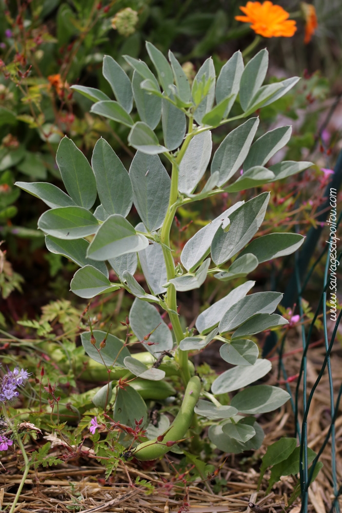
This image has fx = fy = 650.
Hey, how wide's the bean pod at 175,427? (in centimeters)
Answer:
1.6 cm
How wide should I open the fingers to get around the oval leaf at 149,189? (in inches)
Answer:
1.3 in
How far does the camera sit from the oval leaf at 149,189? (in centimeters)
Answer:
59.5 cm
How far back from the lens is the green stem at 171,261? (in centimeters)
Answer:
60.3 cm
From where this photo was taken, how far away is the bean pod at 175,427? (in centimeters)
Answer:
61.5 cm
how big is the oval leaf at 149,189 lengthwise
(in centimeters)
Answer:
7.1 cm
